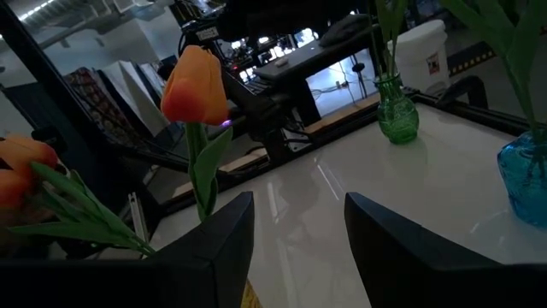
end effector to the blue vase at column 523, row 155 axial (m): 0.167
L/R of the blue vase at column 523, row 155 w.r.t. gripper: right
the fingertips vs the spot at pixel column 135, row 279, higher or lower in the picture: higher
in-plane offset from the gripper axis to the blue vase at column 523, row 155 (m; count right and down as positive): [0.241, 0.043]
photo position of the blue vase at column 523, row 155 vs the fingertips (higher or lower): higher
